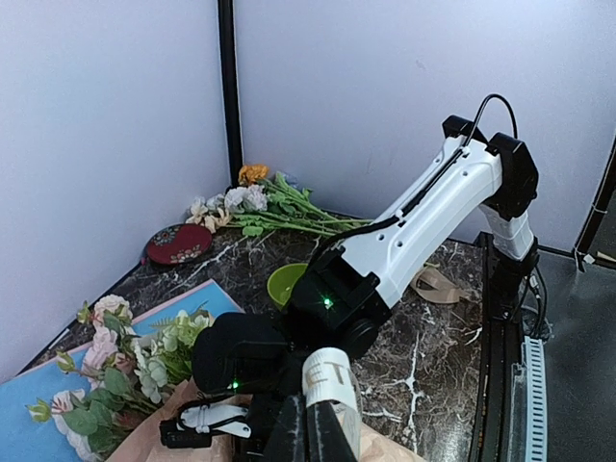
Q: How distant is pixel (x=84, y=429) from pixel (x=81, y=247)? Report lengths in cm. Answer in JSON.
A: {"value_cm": 37.2}
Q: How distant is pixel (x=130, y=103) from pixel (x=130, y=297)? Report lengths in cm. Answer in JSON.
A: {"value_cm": 40.2}
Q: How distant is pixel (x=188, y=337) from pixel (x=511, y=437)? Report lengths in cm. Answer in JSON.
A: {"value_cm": 47.4}
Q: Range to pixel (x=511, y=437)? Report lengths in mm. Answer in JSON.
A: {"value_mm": 338}
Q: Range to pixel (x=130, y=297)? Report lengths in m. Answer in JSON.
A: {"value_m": 0.594}
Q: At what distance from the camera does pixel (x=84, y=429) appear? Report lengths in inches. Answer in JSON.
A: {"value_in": 12.1}
